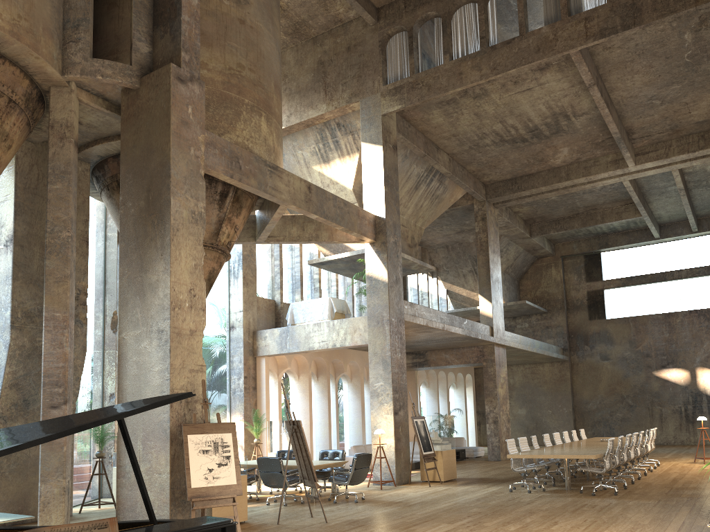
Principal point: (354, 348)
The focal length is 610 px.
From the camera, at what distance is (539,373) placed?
93.6 ft

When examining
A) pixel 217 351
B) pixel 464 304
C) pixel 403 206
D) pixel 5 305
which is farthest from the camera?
pixel 217 351

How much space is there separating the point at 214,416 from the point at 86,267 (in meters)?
46.2

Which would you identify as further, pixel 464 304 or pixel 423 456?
pixel 464 304

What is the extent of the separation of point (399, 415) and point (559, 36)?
8694 millimetres

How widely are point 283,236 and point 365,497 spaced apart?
20.6ft

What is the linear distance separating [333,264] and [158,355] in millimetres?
10770

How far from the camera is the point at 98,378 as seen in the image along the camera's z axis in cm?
3837

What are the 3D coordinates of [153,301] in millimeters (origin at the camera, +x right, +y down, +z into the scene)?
(-2702, -626, 8175)

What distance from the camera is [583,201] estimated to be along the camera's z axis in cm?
2285

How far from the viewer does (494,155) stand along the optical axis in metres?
18.6

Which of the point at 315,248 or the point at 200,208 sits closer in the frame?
the point at 200,208

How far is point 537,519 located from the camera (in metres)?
8.83

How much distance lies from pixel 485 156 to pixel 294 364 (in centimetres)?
859

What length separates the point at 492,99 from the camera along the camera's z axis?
15.2 meters

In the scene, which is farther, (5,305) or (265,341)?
(265,341)

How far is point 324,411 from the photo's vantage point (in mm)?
19124

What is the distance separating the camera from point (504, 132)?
56.0ft

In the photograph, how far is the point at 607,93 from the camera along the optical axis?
1493 cm

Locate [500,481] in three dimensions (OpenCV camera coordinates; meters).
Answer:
(3.34, 3.05, 14.00)

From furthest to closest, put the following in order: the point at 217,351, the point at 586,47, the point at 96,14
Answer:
1. the point at 217,351
2. the point at 586,47
3. the point at 96,14

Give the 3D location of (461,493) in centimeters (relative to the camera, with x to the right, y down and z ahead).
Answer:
(210, 286, 1199)

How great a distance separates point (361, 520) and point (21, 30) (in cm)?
801
